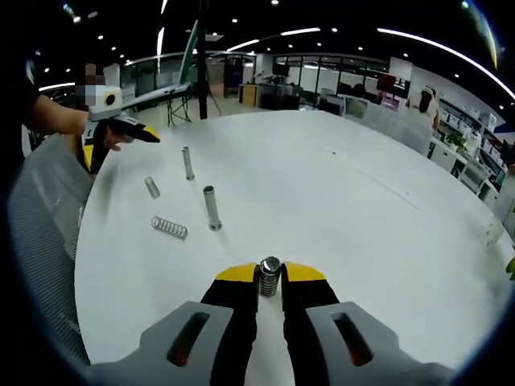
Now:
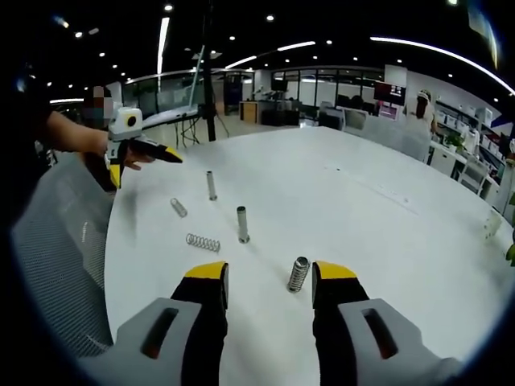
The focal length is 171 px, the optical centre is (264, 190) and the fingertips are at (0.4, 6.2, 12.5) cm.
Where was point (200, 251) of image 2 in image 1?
[166, 238]
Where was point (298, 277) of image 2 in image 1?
[267, 281]
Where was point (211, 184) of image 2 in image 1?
[188, 162]
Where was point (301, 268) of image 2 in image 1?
[268, 273]
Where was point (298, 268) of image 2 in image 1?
[265, 273]
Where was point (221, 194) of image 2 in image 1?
[200, 173]
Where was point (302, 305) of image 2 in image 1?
[274, 312]
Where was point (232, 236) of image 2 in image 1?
[202, 222]
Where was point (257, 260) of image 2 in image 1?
[227, 251]
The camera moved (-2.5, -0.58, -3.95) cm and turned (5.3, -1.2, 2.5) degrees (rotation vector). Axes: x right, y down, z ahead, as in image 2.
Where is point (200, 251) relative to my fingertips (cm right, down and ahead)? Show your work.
In image 1: (166, 238)
Lens distortion: too large to triangulate
Depth by eye ≈ 21.6 cm
Right of the camera ≈ -8.9 cm
Down from the camera ≈ 8.7 cm
Offset = (right, down, depth) − fingertips = (-8.9, 8.7, 21.6) − (0.4, 6.2, 12.5) = (-9.3, 2.5, 9.1) cm
Between the fingers? no
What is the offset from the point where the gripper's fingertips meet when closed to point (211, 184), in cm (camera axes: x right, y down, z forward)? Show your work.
In image 1: (188, 162)
Lens distortion: too large to triangulate
Depth by eye ≈ 31.0 cm
Right of the camera ≈ -10.0 cm
Down from the camera ≈ -1.0 cm
Offset = (right, down, depth) − fingertips = (-10.0, -1.0, 31.0) − (0.4, 6.2, 12.5) = (-10.4, -7.2, 18.5) cm
Between the fingers? no
